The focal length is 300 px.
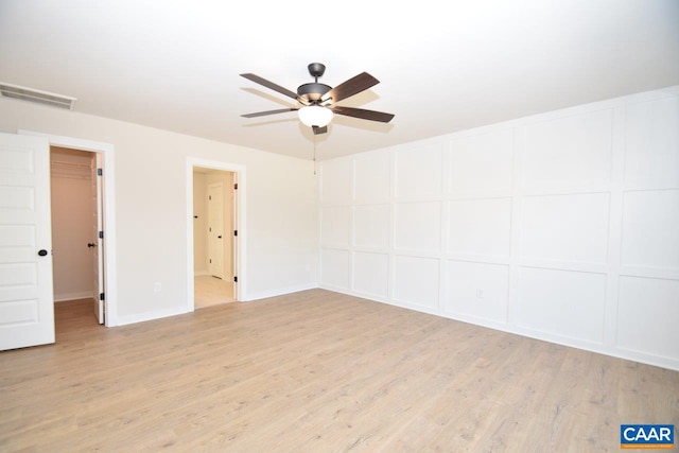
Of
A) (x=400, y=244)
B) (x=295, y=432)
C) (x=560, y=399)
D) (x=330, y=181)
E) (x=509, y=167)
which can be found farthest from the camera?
(x=330, y=181)

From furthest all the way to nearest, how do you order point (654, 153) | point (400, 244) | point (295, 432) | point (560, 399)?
point (400, 244) → point (654, 153) → point (560, 399) → point (295, 432)

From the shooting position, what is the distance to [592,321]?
122 inches

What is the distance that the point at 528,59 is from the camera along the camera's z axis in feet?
7.43

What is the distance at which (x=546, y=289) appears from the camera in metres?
3.39

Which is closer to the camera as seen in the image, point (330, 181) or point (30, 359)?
point (30, 359)

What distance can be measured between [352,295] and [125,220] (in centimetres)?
365

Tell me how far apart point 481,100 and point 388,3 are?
174 cm

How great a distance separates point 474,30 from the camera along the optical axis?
1924mm

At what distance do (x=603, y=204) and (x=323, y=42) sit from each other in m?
3.14

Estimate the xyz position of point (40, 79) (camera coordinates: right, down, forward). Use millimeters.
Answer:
(-2622, -1295, 2621)

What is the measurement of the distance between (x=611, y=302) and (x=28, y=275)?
19.5 ft

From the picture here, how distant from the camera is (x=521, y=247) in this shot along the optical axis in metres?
3.56

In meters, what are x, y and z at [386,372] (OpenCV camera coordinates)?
(0.43, 1.32, 2.69)

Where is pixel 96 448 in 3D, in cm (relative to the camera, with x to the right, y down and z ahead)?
(-144, 131, 177)

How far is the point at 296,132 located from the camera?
13.4 feet

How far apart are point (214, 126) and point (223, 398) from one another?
3132mm

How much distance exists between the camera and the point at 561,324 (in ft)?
10.8

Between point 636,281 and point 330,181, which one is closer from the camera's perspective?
point 636,281

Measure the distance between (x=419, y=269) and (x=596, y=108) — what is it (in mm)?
2780

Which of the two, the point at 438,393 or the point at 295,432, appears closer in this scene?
the point at 295,432

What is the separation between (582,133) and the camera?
3.14 meters

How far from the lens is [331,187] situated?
19.1 ft
